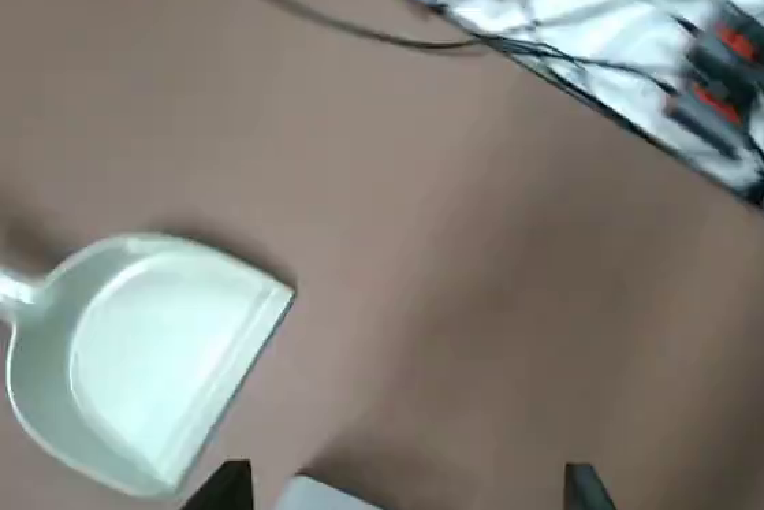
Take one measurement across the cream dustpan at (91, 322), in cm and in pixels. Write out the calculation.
Actual size ≈ 22.3 cm
Endpoints: (9, 272), (226, 405)
Size in the image = sqrt((226 - 9)^2 + (405 - 272)^2) = 255 px
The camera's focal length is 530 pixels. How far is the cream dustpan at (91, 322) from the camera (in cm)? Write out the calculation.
Depth = focal length * actual size / size in the image = 530 * 22.3 / 255 = 46.3 cm
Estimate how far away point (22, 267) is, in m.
0.482
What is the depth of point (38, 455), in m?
0.488
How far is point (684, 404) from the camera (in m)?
0.568
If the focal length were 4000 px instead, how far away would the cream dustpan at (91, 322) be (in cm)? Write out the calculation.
Depth = focal length * actual size / size in the image = 4000 * 22.3 / 255 = 349.8 cm
